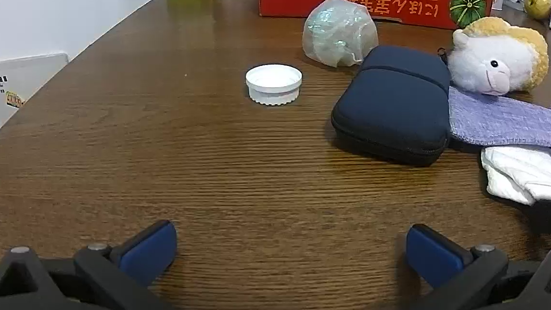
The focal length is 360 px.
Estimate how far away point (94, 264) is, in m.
0.080
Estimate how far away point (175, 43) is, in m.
0.385
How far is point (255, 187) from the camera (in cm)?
19.1
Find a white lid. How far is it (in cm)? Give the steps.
Location: (271, 83)
Endpoints: (247, 84), (301, 84)
Size in pixels = 301 - 247 = 54 px
Actual size ≈ 3.9 cm
Depth = focal length * actual size / size in pixels = 360 * 3.9 / 54 = 26.0 cm
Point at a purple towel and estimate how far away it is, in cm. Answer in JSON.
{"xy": [482, 120], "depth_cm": 23.8}
